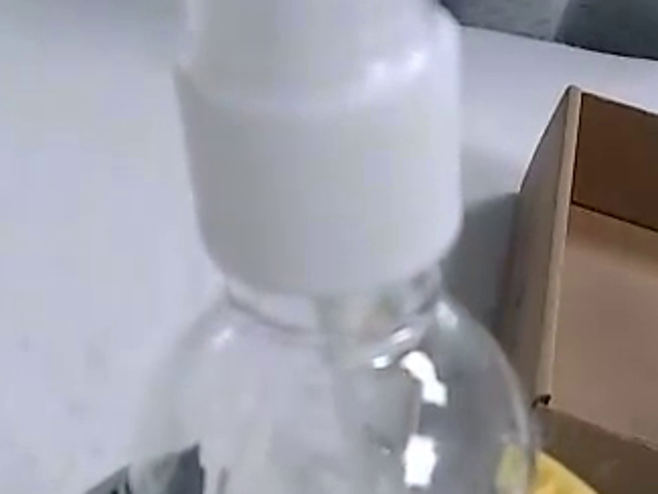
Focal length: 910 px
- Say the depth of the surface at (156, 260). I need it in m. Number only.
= 0.306
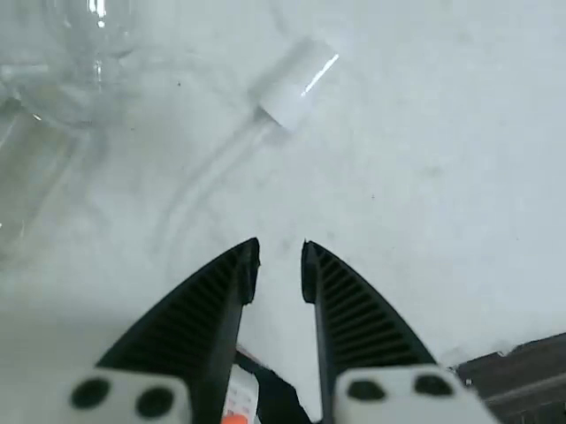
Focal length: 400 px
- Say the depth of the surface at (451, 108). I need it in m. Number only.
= 0.219
